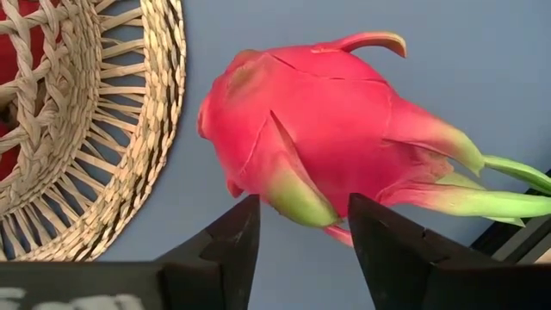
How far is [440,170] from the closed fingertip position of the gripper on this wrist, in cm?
6.0

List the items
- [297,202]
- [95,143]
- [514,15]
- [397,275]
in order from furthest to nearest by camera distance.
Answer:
[95,143]
[514,15]
[297,202]
[397,275]

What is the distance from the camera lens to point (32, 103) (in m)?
0.144

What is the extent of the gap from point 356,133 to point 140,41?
17.7 centimetres

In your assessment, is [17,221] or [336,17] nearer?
[336,17]

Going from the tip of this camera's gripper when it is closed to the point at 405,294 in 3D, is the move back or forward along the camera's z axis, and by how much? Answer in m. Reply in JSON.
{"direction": "back", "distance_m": 0.042}

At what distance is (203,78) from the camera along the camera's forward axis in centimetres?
20.0

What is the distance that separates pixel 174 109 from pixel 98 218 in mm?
103

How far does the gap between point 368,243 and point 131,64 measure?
0.204 m

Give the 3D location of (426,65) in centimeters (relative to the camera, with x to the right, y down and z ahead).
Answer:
(9.9, -6.0, 18.2)

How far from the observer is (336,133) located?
10.6 cm

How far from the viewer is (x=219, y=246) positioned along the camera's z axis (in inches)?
2.53

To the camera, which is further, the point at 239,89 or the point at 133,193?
the point at 133,193

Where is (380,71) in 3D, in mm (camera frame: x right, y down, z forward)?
(69, -57, 186)

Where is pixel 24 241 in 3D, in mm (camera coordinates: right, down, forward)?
(-203, 68, 222)

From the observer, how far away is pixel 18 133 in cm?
14.4

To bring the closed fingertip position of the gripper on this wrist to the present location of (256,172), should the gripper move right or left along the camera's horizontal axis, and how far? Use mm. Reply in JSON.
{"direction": "left", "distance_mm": 19}

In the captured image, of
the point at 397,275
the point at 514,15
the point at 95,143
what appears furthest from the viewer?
the point at 95,143

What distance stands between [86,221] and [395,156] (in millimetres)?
224

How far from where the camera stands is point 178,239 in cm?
20.8

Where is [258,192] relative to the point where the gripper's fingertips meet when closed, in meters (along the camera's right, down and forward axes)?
(-0.018, -0.004, 0.003)

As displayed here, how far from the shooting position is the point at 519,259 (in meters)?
0.168

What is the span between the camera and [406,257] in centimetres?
6.6

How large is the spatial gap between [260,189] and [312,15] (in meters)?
0.138

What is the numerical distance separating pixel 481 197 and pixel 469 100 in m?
0.095

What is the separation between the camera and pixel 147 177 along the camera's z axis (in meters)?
0.205

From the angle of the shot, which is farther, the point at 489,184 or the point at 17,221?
the point at 17,221
